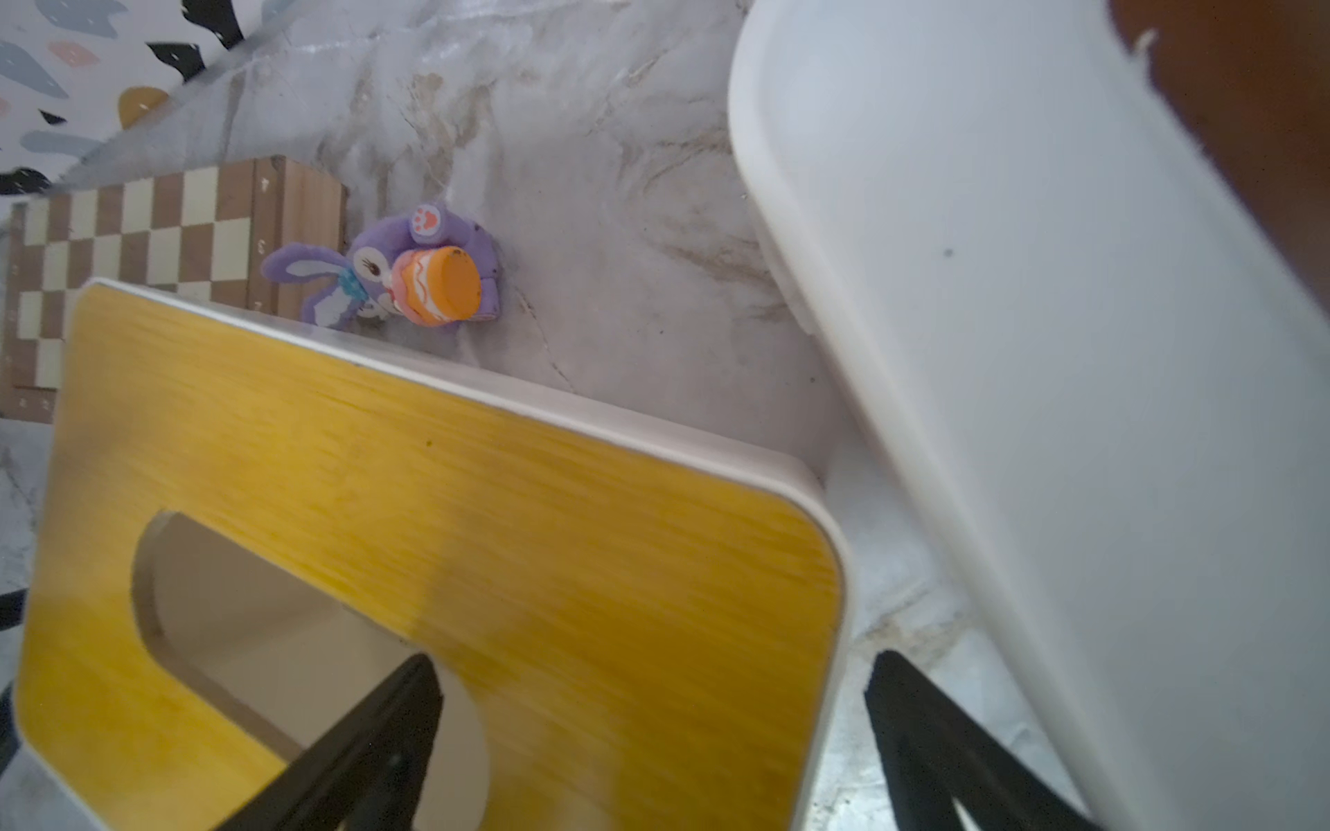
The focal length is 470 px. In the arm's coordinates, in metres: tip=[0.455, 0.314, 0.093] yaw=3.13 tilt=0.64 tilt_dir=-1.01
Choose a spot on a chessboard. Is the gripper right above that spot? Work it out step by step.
Chessboard: at (177, 232)
Going straight down, the gripper lands at: (658, 678)
Error right in the picture: about -0.258 m
Error up in the picture: about 0.135 m
Picture right, in the arm's axes = (cos(yaw), sin(yaw)) = (cos(3.13), sin(3.13)) = (-1.000, 0.012)
Picture up, in the arm's axes = (-sin(yaw), cos(yaw)) = (-0.012, -1.000)
Move = error right * picture right + error up * picture up = -0.258 * (-1.000, 0.012) + 0.135 * (-0.012, -1.000) = (0.256, -0.138) m
Target = tip + move = (0.455, 0.314) + (0.256, -0.138) = (0.711, 0.176) m
Length of the move = sqrt(0.256^2 + (-0.138)^2) = 0.291 m
Lined up (within 0.02 m)? 0.291 >= 0.02, so no
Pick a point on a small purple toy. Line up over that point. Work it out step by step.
Small purple toy: at (418, 269)
Going straight down, the gripper lands at: (658, 678)
Error right in the picture: about -0.100 m
Error up in the picture: about 0.099 m
Picture right, in the arm's axes = (cos(yaw), sin(yaw)) = (cos(3.13), sin(3.13)) = (-1.000, 0.012)
Picture up, in the arm's axes = (-sin(yaw), cos(yaw)) = (-0.012, -1.000)
Move = error right * picture right + error up * picture up = -0.100 * (-1.000, 0.012) + 0.099 * (-0.012, -1.000) = (0.099, -0.100) m
Target = tip + move = (0.455, 0.314) + (0.099, -0.100) = (0.554, 0.214) m
Length of the move = sqrt(0.099^2 + (-0.100)^2) = 0.141 m
Lined up already (within 0.02 m)? 0.141 >= 0.02, so no
